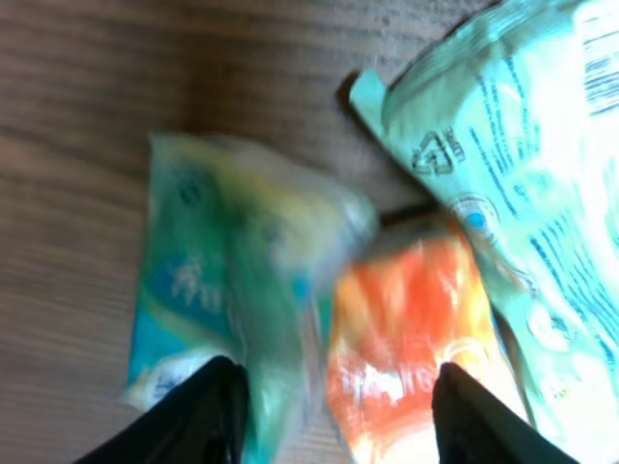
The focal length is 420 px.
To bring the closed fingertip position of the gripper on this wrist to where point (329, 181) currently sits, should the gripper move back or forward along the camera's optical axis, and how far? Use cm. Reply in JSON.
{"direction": "forward", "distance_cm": 2.3}

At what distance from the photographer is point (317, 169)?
119 mm

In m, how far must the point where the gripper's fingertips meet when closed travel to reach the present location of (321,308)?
0.017

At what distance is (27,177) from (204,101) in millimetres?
52

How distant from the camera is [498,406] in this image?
0.231 feet

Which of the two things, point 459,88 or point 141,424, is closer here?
point 141,424

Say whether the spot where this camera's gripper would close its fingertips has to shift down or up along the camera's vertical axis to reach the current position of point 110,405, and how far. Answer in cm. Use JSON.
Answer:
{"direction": "down", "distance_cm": 2.5}

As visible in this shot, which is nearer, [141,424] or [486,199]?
[141,424]

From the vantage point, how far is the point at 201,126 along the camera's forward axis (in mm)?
114

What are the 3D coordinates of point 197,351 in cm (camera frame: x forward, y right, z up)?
(10.7, -2.8, -3.0)

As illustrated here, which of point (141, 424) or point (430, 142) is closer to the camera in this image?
point (141, 424)

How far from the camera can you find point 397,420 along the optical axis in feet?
0.375

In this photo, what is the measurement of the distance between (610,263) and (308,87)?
90 mm

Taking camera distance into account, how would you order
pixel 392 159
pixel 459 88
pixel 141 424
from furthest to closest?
pixel 392 159 → pixel 459 88 → pixel 141 424

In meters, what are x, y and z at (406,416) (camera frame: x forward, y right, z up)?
(0.114, 0.027, -0.051)

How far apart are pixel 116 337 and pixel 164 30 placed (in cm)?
9.2

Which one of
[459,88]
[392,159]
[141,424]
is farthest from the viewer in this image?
[392,159]

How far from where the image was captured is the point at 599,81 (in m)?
0.091

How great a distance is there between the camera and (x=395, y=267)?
102mm

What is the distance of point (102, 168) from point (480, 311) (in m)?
0.107

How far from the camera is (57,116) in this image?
0.366 ft

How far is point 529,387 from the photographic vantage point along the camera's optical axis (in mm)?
106

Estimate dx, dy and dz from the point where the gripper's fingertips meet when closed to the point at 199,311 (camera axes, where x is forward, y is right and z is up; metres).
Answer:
(0.010, -0.032, 0.014)

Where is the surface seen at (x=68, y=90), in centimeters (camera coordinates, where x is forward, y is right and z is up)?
(10.9, -6.1, 3.6)

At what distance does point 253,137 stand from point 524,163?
0.069 meters

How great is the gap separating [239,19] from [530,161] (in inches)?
3.09

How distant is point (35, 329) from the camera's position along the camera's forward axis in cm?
13.3
